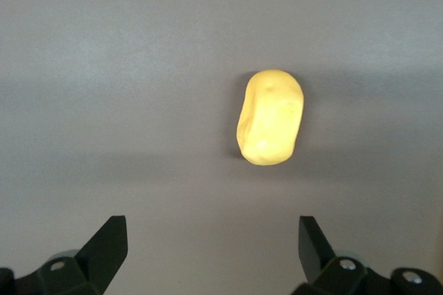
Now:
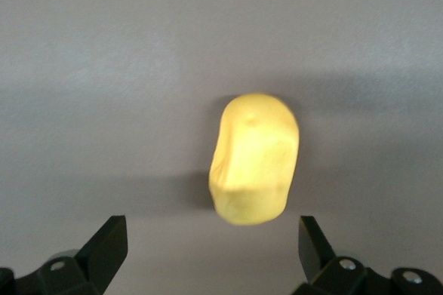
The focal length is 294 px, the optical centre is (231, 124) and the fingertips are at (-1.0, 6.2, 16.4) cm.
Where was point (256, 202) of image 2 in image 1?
[272, 147]
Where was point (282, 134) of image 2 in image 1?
[291, 97]
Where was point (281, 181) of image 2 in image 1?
[290, 131]
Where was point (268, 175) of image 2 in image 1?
[281, 127]
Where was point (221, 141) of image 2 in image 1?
[246, 103]
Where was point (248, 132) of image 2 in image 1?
[267, 96]
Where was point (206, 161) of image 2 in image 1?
[233, 121]
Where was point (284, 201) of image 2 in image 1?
[291, 147]
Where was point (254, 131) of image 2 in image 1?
[271, 95]
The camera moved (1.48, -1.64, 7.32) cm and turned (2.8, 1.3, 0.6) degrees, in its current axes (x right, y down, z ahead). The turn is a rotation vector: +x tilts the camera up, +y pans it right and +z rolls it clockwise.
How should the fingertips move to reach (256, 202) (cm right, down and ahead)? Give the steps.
In image 1: (272, 147)
Lens distortion: small
Without the rotation = (272, 147) rotated by (-2.8, -1.3, -0.6) degrees = (266, 161)
Shift in y = 161 − 202 = -41 px
Pixels from centre = 161 − 124 = 37 px
Depth = (focal length × move down − pixels from centre × move ahead) / shift = (294 × (-1.64) − 37 × 7.32) / (-41) = (-482.16 − 270.84) / (-41) = -753 / (-41) = 18.4 cm
Right of the camera = (x − centre x) × depth / focal length = (256 − 231) × 18.4 / 294 = 1.6 cm
Down from the camera = (y − centre y) × depth / focal length = (202 − 124) × 18.4 / 294 = 4.9 cm
From the fingertips = (right, down, depth) − fingertips = (1.6, 4.9, 18.4) − (-1.0, 6.2, 16.4) = (2.6, -1.3, 2.0) cm
If I closed now, would that point be between the fingertips? no
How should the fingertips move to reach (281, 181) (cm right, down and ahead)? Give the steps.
In image 1: (290, 131)
Lens distortion: small
Without the rotation = (290, 131) rotated by (-2.8, -1.3, -0.6) degrees = (283, 145)
Shift in y = 145 − 181 = -36 px
Pixels from centre = 145 − 124 = 21 px
Depth = (focal length × move down − pixels from centre × move ahead) / shift = (294 × (-1.64) − 21 × 7.32) / (-36) = (-482.16 − 153.72) / (-36) = -635.88 / (-36) = 17.7 cm
Right of the camera = (x − centre x) × depth / focal length = (281 − 231) × 17.7 / 294 = 3.0 cm
Down from the camera = (y − centre y) × depth / focal length = (181 − 124) × 17.7 / 294 = 3.4 cm
From the fingertips = (right, down, depth) − fingertips = (3.0, 3.4, 17.7) − (-1.0, 6.2, 16.4) = (4.0, -2.8, 1.3) cm
If I closed now, would that point be between the fingertips? no
